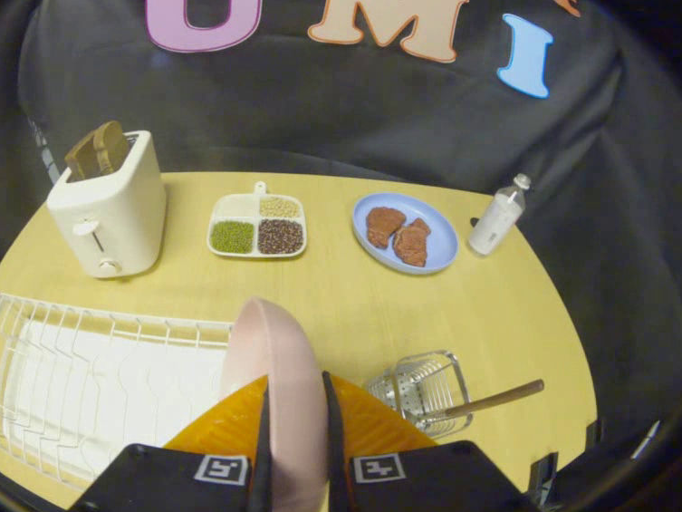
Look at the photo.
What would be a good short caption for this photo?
Gripper holding a pale pink dish over a table
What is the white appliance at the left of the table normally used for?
Toasting slices of bread
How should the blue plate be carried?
Keep it level so that the food on it doesn't slide off.
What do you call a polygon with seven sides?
A heptagon
Need the camera-distance difference: the spot at pixel (390, 243) minus the toaster at (111, 212). (Unit: cm)
24.0 cm
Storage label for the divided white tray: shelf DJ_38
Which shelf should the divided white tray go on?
The divided white tray should go on shelf DJ_38.
